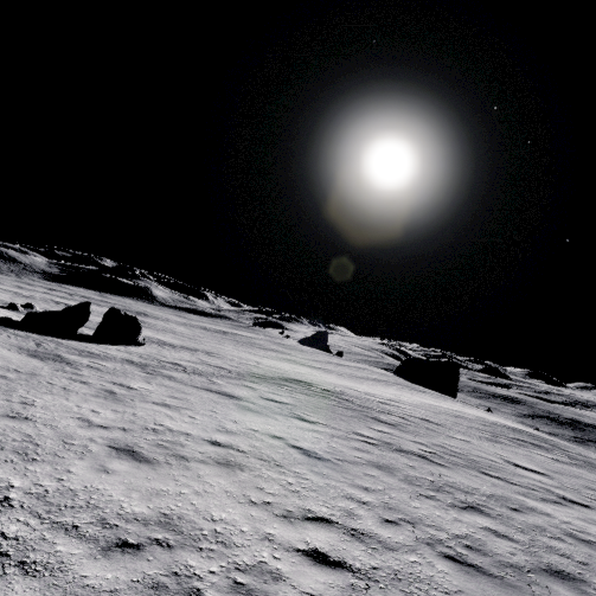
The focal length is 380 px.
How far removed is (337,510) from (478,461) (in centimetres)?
836

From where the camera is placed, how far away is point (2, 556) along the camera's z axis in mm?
3843

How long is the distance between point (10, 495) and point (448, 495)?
26.0ft

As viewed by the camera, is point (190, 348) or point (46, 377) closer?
point (46, 377)

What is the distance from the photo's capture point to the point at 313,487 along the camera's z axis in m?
7.11

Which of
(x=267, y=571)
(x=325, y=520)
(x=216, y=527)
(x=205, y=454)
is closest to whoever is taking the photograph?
(x=267, y=571)

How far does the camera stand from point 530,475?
12.3 meters

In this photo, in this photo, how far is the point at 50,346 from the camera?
1664cm

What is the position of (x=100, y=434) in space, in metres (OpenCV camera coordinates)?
(-3.68, 2.60, 7.49)

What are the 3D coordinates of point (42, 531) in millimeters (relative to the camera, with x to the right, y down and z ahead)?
(-2717, 2525, 4316)

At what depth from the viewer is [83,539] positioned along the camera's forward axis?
170 inches

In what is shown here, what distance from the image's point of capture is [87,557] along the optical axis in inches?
159

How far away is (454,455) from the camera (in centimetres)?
1236

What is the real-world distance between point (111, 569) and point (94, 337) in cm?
2330

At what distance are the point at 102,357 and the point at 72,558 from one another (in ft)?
47.3

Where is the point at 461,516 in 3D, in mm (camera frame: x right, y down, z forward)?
(3285, 4383, 7290)

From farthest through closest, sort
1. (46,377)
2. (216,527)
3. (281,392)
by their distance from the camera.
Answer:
(281,392)
(46,377)
(216,527)

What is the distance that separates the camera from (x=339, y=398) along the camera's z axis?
19.9m

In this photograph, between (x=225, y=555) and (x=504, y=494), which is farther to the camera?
(x=504, y=494)

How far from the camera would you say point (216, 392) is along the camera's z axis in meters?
14.3

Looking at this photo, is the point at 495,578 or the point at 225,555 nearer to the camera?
the point at 225,555

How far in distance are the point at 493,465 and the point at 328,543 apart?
9807 millimetres

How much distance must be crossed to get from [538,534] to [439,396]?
132 feet
